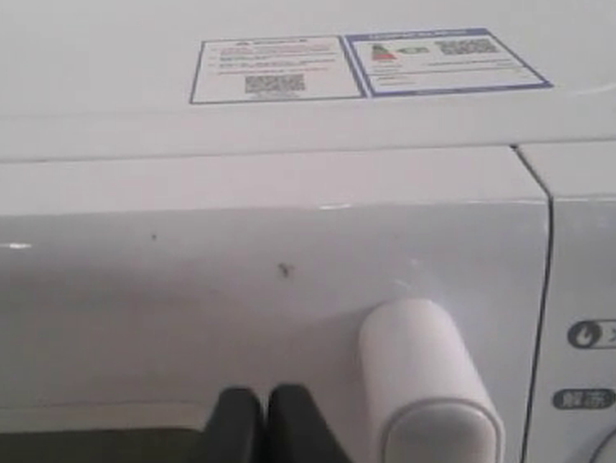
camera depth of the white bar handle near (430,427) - 13.1 cm.
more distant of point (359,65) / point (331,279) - Point (359,65).
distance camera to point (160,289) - 15.3 cm.
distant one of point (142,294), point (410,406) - Point (142,294).
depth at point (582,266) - 15.9 cm.
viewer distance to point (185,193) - 15.7 cm.
